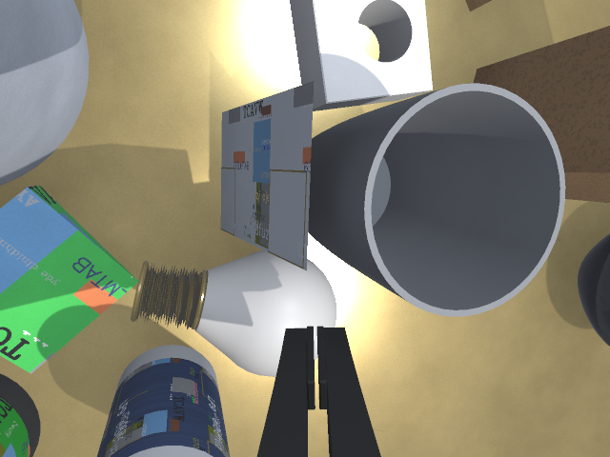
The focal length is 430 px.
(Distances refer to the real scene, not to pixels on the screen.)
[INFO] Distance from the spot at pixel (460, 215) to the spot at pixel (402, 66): 7.1 centimeters
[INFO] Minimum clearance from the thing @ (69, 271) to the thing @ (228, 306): 1.5 centimeters
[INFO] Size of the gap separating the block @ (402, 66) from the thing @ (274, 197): 2.3 centimeters
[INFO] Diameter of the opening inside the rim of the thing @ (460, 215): 6.2 centimeters
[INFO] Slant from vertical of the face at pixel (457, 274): 0°
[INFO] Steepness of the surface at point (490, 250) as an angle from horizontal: 90°
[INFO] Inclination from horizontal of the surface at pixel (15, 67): 88°
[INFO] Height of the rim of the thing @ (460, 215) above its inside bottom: 10.2 centimeters
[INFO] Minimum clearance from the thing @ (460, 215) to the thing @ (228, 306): 0.9 centimeters
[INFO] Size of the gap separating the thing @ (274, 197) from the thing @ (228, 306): 0.5 centimeters
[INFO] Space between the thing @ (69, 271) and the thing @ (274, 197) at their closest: 4.5 centimeters
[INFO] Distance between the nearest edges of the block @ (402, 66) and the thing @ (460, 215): 0.8 centimeters
